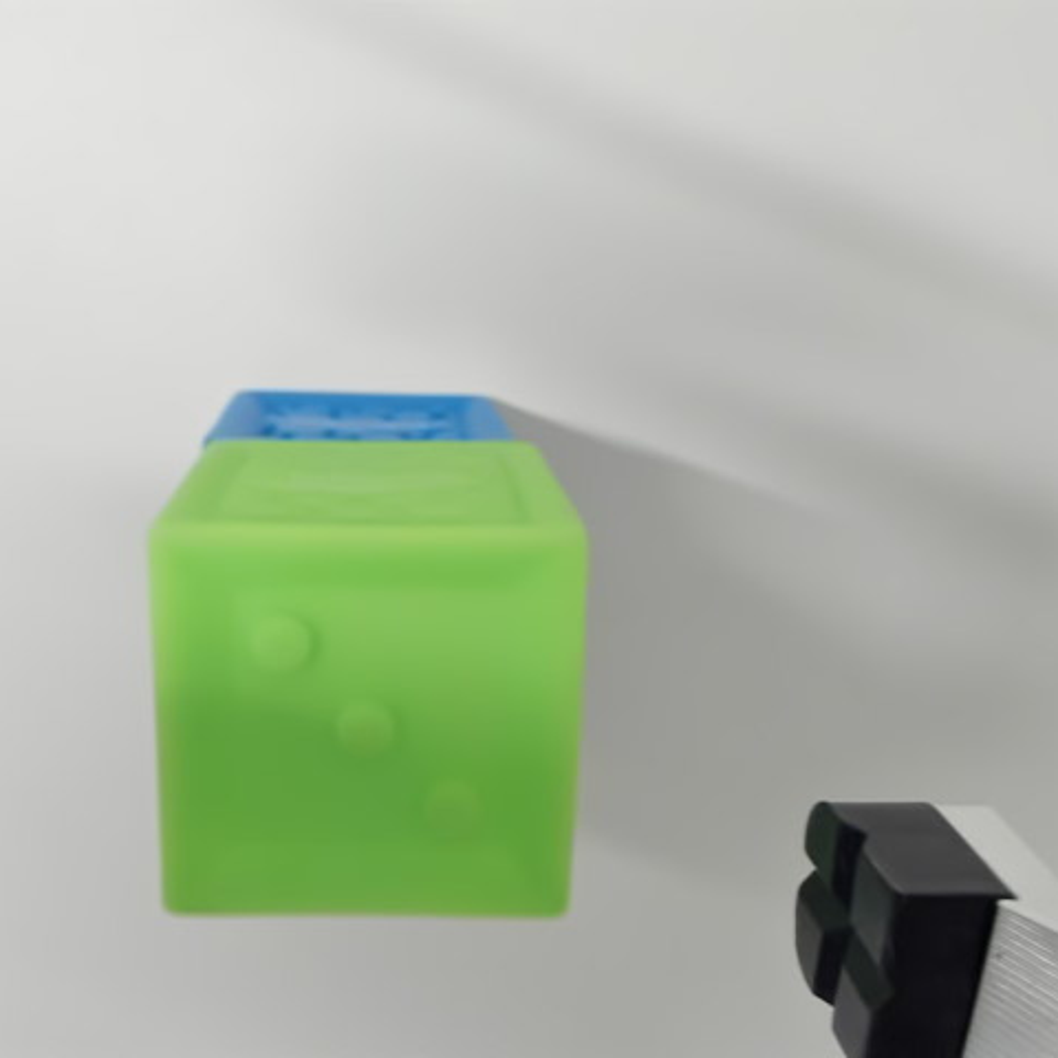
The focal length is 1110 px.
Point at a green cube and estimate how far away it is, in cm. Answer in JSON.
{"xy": [369, 607], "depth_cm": 13.5}
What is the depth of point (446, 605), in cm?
13.5
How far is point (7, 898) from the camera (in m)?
0.26
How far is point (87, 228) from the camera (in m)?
0.22
